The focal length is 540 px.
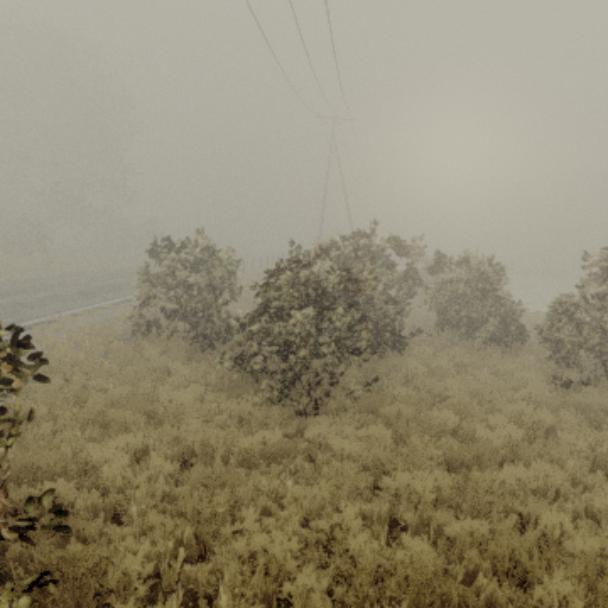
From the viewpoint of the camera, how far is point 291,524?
5954 mm

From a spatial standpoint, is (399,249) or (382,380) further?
(399,249)

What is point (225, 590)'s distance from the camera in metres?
4.86

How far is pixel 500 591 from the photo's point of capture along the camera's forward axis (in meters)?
5.03

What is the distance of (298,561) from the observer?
5164mm

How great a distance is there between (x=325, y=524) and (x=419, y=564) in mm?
1353

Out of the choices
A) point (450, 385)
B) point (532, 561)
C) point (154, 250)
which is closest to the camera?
point (532, 561)

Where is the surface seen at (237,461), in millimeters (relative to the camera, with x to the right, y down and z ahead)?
(-953, 2263, 7743)

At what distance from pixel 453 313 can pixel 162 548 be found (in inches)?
485

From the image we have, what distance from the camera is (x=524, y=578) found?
5838mm

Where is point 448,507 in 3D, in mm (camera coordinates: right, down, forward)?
(1878, 2655, 7003)

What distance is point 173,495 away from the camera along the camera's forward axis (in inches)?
268

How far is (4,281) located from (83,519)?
70.8ft

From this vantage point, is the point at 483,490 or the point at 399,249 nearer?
the point at 483,490

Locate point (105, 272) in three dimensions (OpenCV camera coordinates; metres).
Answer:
(-11.04, -1.71, 30.27)

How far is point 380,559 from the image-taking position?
5.12 metres

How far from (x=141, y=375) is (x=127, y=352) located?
1.92 metres

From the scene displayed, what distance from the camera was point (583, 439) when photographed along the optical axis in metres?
9.14

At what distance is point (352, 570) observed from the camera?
5.10 m

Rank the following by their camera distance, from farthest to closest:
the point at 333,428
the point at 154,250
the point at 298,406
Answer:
1. the point at 154,250
2. the point at 298,406
3. the point at 333,428

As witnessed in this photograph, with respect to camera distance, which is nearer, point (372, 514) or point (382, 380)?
point (372, 514)
